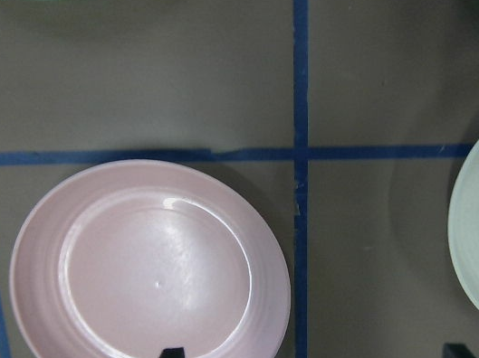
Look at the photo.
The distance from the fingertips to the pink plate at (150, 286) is 18.1 centimetres.
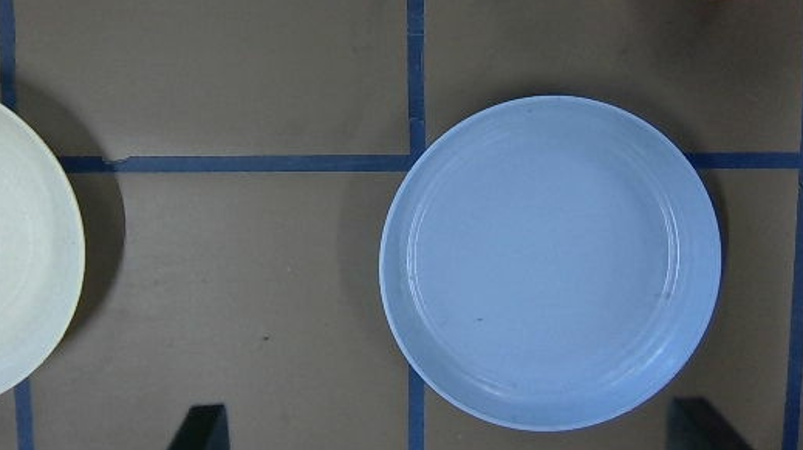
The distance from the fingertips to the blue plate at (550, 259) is 29.2 centimetres.
